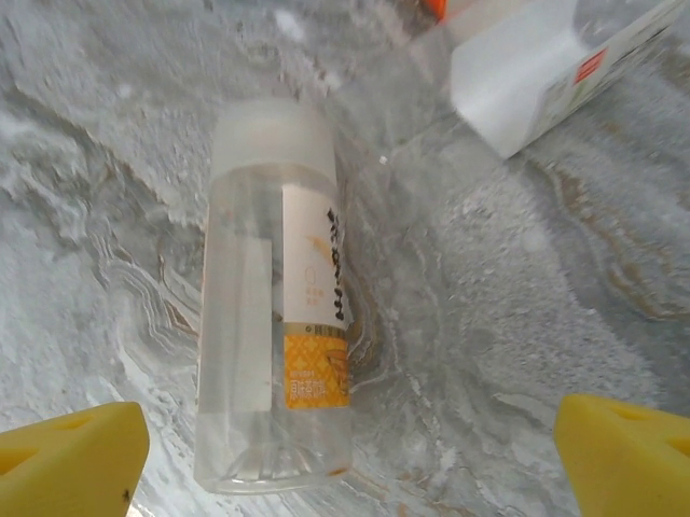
[request] Considering the gripper fingers open to 13 cm, is the white-capped bottle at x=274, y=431 too wide to fit between them?
[reply] No
[request] To get to the white cap at x=260, y=131, what vertical direction in the photo does the white-capped bottle need to move in?
[reply] Up
